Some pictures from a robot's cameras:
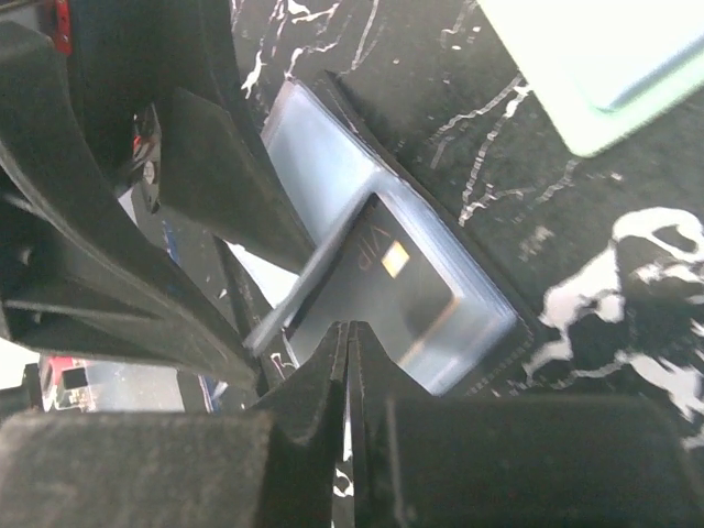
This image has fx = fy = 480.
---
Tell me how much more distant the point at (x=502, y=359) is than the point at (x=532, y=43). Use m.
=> 0.023 m
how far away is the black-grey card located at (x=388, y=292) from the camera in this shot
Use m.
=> 0.170 m
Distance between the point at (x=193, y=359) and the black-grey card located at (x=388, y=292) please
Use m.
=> 0.071 m
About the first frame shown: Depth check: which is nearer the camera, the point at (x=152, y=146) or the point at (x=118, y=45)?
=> the point at (x=118, y=45)
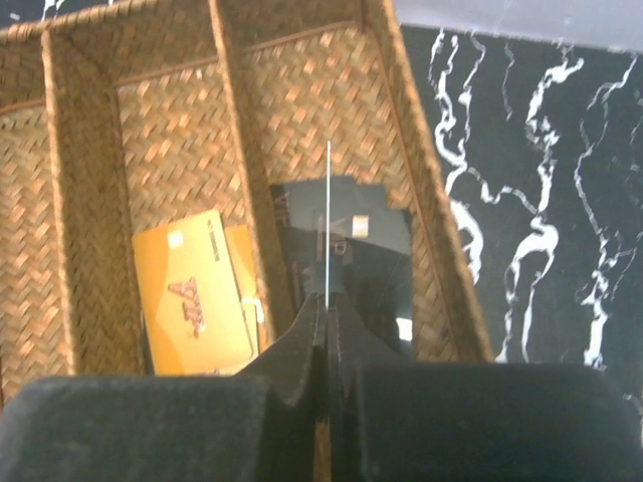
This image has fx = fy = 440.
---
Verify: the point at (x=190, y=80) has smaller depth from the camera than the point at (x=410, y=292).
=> no
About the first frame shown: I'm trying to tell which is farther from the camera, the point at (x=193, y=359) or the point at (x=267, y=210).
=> the point at (x=267, y=210)
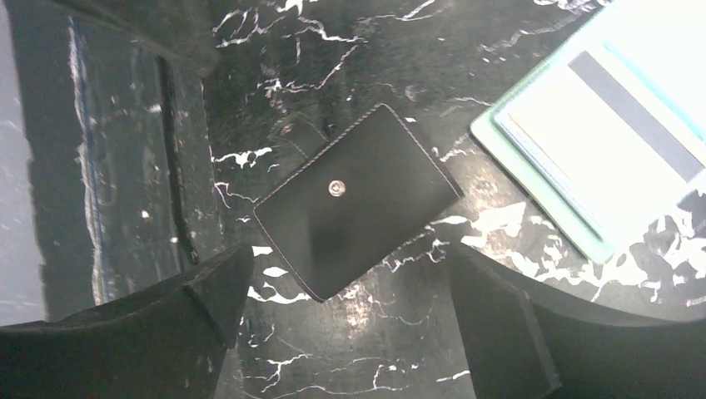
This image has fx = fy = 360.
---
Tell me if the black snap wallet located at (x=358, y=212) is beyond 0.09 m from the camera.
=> yes
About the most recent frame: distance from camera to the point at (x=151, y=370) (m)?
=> 0.074 m
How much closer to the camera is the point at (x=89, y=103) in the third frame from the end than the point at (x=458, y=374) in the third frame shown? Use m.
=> 0.072 m
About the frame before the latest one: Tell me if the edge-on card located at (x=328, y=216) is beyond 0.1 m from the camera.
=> yes
